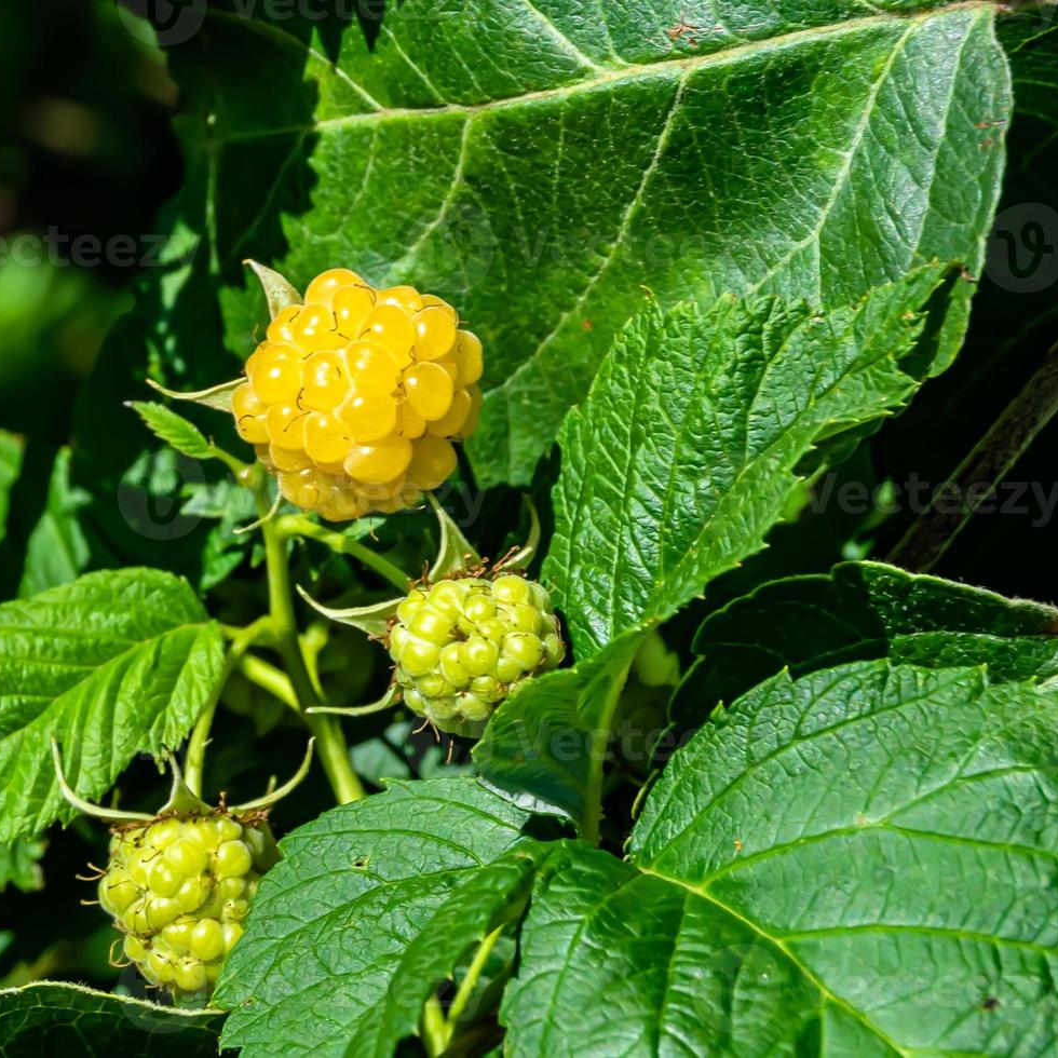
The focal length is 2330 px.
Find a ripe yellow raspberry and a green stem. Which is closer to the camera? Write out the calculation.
Ripe yellow raspberry: at (358, 395), depth ≈ 17.8 cm
Green stem: at (301, 675), depth ≈ 20.2 cm
Depths: 17.8 < 20.2
Closer: ripe yellow raspberry
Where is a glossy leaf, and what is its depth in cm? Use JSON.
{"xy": [713, 442], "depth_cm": 17.7}
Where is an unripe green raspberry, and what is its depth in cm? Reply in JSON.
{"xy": [472, 646], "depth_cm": 17.7}
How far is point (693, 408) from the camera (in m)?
0.179
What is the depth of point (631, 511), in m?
0.181
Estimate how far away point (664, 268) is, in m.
0.200
